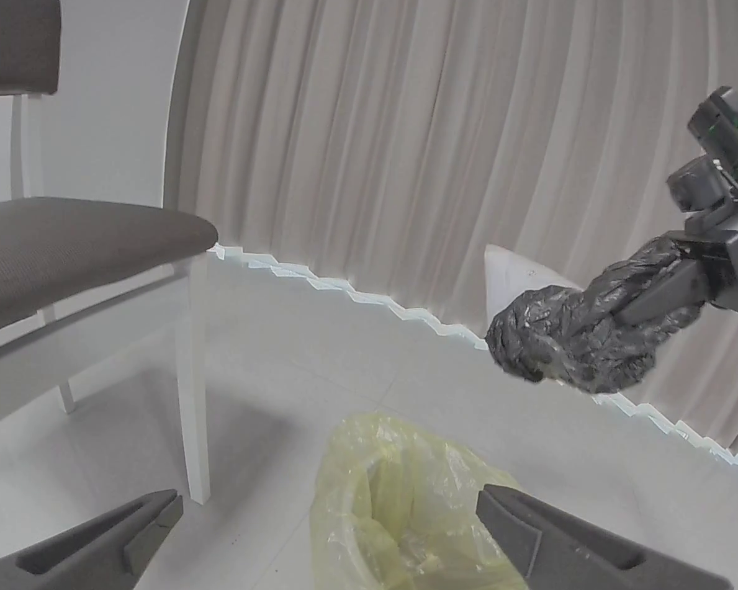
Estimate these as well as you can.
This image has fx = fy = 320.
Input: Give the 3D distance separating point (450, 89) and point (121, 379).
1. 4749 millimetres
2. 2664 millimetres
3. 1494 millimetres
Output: 3
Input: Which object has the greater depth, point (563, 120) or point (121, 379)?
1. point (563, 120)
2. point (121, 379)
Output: 1
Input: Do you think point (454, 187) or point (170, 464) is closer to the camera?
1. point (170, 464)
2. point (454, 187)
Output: 1
